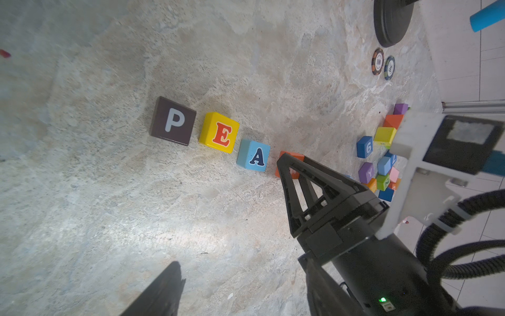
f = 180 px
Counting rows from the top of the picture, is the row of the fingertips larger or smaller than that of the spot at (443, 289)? The row number is smaller for the fingertips.
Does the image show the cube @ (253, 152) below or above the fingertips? The cube @ (253, 152) appears above the fingertips in the image.
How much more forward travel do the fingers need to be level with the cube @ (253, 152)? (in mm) Along the gripper's pointing direction, the cube @ (253, 152) lies ahead of the fingertips by 109 mm.
